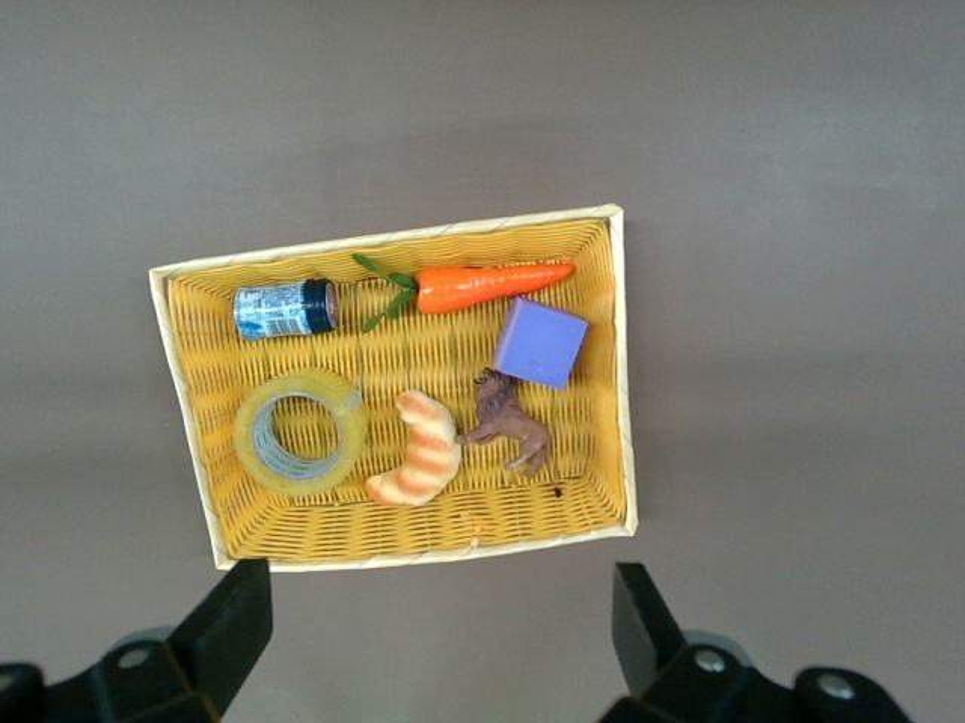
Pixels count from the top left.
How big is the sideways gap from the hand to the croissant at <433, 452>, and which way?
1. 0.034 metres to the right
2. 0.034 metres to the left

2

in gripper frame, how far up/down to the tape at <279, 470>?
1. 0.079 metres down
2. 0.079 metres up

1

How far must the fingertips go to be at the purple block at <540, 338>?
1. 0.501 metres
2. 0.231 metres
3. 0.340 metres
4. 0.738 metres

3

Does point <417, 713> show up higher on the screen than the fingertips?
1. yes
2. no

2

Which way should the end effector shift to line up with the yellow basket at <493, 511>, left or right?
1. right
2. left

1

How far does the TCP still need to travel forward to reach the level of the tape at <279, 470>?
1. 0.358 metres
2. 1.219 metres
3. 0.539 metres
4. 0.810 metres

1

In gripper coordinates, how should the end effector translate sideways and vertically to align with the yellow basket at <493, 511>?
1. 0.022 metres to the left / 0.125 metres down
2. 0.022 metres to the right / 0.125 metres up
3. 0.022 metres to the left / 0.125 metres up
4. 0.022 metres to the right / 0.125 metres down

4

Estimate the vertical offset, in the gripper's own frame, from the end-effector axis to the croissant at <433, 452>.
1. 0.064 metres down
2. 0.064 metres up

1

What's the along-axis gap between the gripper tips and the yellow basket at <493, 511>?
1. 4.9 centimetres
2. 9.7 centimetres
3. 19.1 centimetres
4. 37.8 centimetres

4

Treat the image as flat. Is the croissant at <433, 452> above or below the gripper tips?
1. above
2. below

1

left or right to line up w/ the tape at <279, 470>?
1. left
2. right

1

